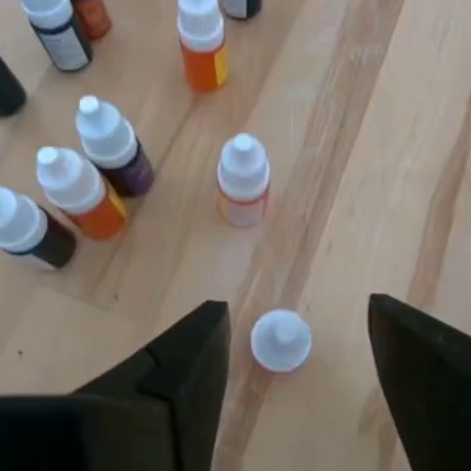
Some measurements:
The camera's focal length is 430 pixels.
remaining end effector advance to the small orange bottle near (203, 52): 3 inches
required lateral move for the small orange bottle near (203, 52): left
the white cap near (281, 340) distance (gripper tips): 1 inch
